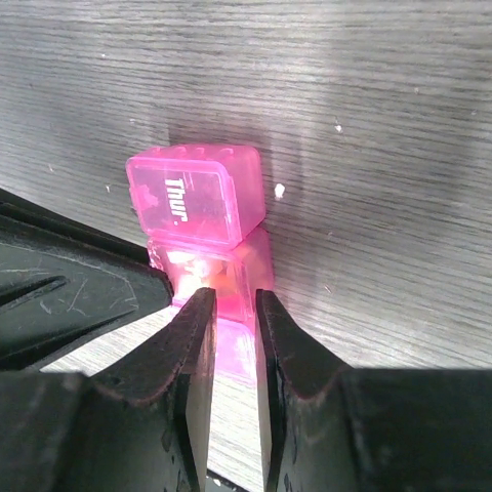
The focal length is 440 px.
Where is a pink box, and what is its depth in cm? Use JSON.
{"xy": [196, 190], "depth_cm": 13.0}
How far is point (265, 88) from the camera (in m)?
0.127
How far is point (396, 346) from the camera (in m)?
0.148
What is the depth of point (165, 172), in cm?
13.3
